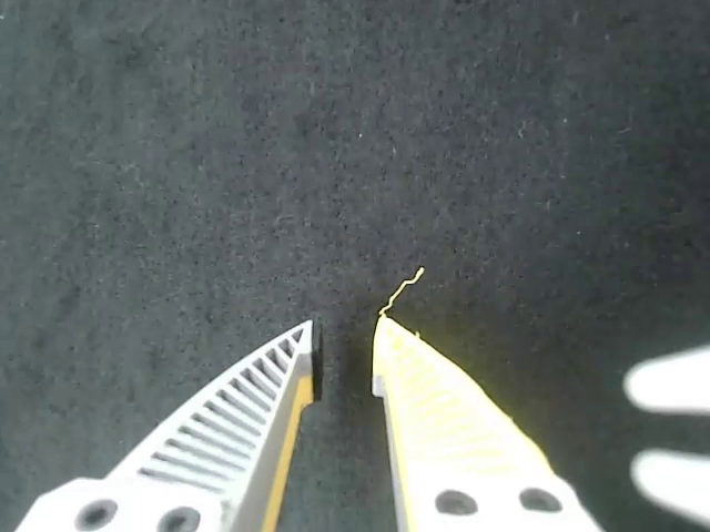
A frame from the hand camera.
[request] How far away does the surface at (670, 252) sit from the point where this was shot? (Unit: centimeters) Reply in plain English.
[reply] In camera coordinates, the surface at (670, 252) has a depth of 12.3 cm.
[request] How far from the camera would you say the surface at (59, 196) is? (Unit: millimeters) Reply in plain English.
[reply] From where the picture was taken, the surface at (59, 196) is about 154 mm away.
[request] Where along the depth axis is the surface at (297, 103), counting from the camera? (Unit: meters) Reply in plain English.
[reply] Along the camera's viewing axis, the surface at (297, 103) is 0.142 m out.
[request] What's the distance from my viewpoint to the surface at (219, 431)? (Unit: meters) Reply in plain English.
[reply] From the lens, the surface at (219, 431) is about 0.093 m away.
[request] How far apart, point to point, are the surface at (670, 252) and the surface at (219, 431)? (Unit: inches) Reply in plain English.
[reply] From the surface at (670, 252) to the surface at (219, 431) it is 4.4 in.
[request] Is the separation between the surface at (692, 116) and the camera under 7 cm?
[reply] no
